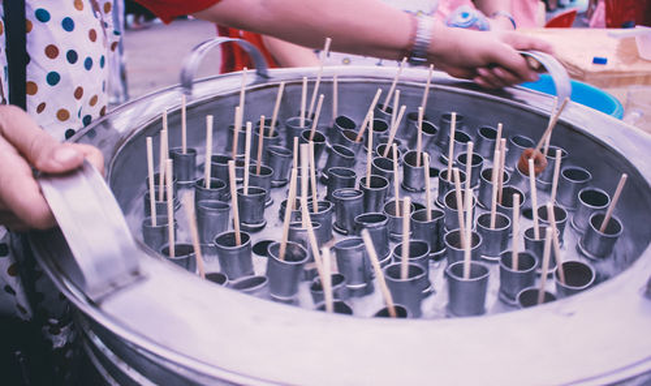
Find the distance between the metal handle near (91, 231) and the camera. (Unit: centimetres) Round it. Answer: Approximately 68 centimetres.
